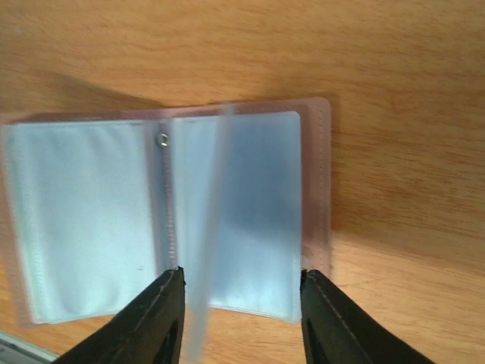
(1) The card holder at (108, 189): nearer than 10 centimeters to the end effector's fingertips?
Solution: Yes.
